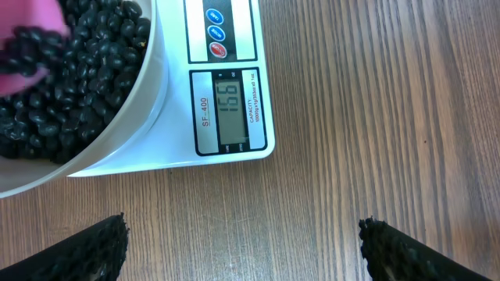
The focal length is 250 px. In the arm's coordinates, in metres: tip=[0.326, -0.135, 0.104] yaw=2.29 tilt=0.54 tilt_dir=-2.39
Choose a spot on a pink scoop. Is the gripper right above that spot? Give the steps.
Pink scoop: at (28, 12)
Going straight down, the gripper lands at: (251, 192)
Offset right in the image ≈ -0.130 m
Offset up in the image ≈ 0.110 m
Image right, in the arm's axes = (cos(yaw), sin(yaw)) = (cos(2.29), sin(2.29)) = (-0.659, 0.752)
Image up, in the arm's axes = (-sin(yaw), cos(yaw)) = (-0.752, -0.659)
Move = offset right · image right + offset up · image up = -0.130 · (-0.659, 0.752) + 0.110 · (-0.752, -0.659) = (0.003, -0.170) m
Goal = tip + move = (0.326, -0.135) + (0.003, -0.170) = (0.329, -0.305) m
Length of the move = √(0.003² + (-0.170)²) = 0.170 m
Lined up (within 0.02 m)? 0.170 ≥ 0.02, so no
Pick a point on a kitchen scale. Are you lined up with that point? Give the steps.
Kitchen scale: at (208, 127)
Going straight down, the gripper lands at: (251, 192)
Offset right in the image ≈ -0.034 m
Offset up in the image ≈ 0.052 m
Image right, in the arm's axes = (cos(yaw), sin(yaw)) = (cos(2.29), sin(2.29)) = (-0.659, 0.752)
Image up, in the arm's axes = (-sin(yaw), cos(yaw)) = (-0.752, -0.659)
Move = offset right · image right + offset up · image up = -0.034 · (-0.659, 0.752) + 0.052 · (-0.752, -0.659) = (-0.017, -0.060) m
Goal = tip + move = (0.326, -0.135) + (-0.017, -0.060) = (0.309, -0.195) m
Length of the move = √((-0.017)² + (-0.060)²) = 0.062 m
Lined up (within 0.02 m)? 0.062 ≥ 0.02, so no
